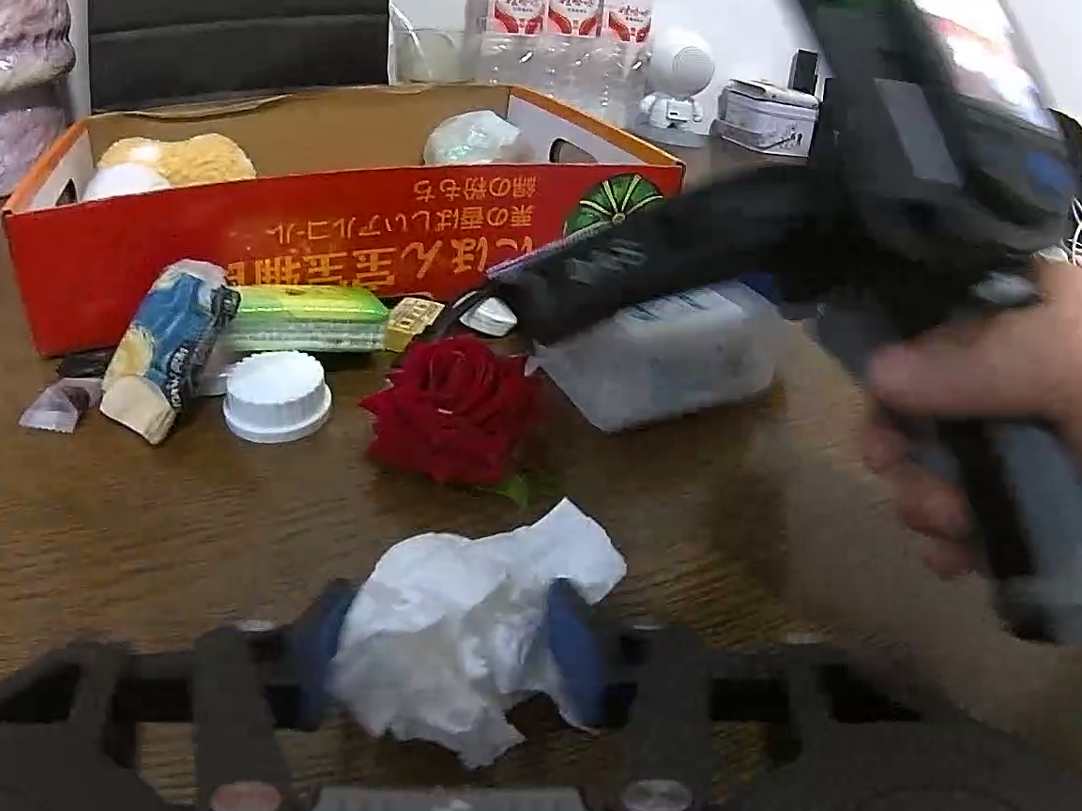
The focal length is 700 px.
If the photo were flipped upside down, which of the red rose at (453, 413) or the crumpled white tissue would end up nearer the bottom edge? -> the red rose
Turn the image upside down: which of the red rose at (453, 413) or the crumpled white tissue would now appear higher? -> the crumpled white tissue
